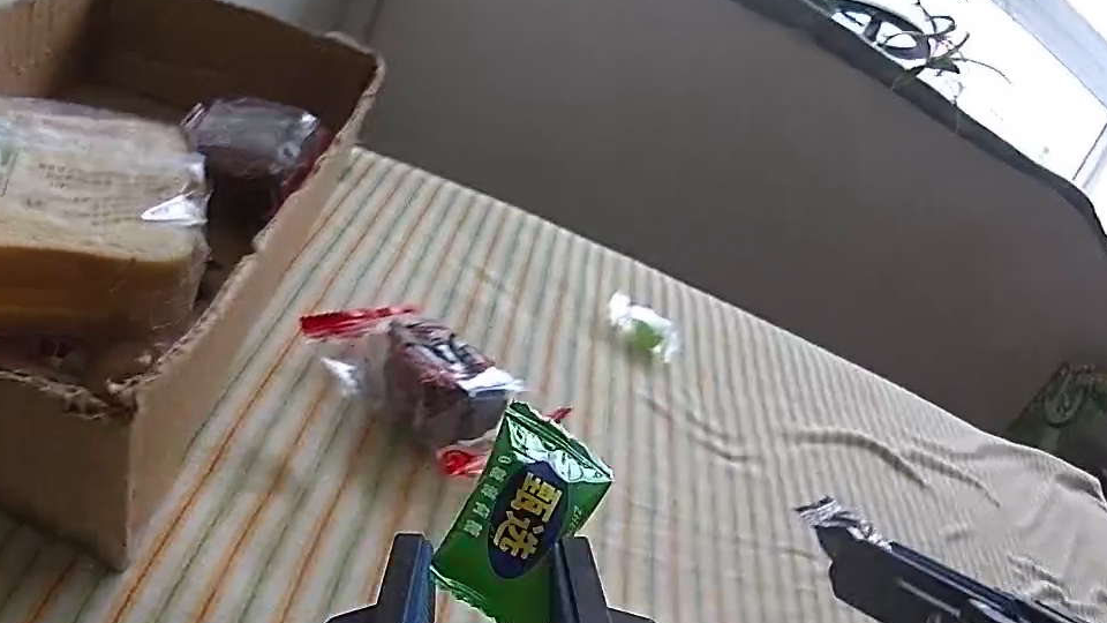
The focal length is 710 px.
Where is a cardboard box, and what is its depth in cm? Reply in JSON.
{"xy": [66, 458], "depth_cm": 12.8}
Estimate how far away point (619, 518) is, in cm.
23.0
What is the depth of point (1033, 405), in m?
0.842
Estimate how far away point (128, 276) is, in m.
0.163
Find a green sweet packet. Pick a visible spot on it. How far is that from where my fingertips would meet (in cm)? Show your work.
Where the fingertips would meet: pixel (489, 560), depth ≈ 13.1 cm
Green sweet packet: pixel (540, 489), depth ≈ 11.4 cm
Forward = object depth - fingertip depth = 11.4 - 13.1 = -1.7 cm
Right of the fingertips ≈ 0.8 cm
Down from the fingertips ≈ -1.6 cm
Straight-line distance = sqrt(forward^2 + right^2 + down^2) = sqrt((-1.7)^2 + 0.8^2 + (-1.6)^2) = 2.5 cm
